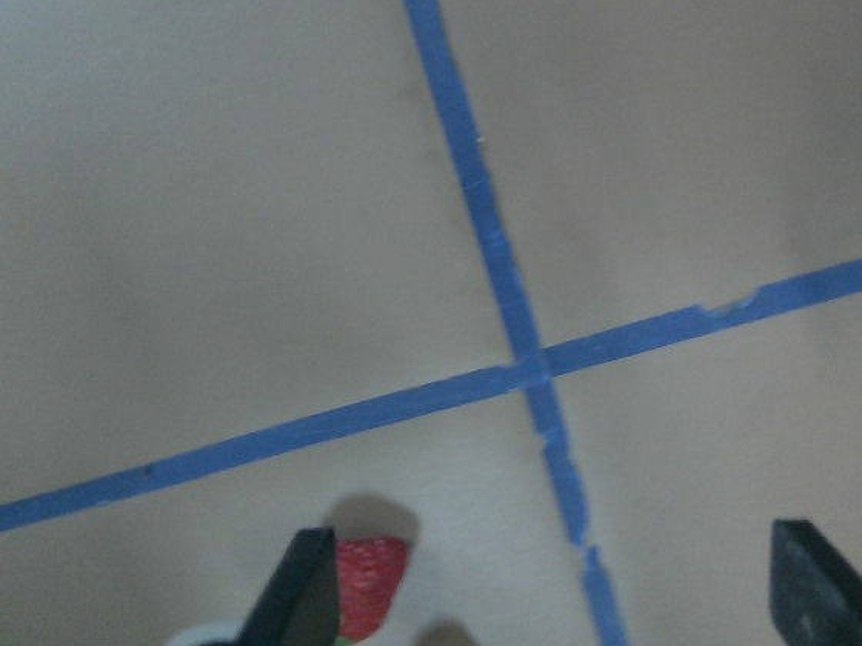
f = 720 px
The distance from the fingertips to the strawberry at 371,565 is 0.09 metres.
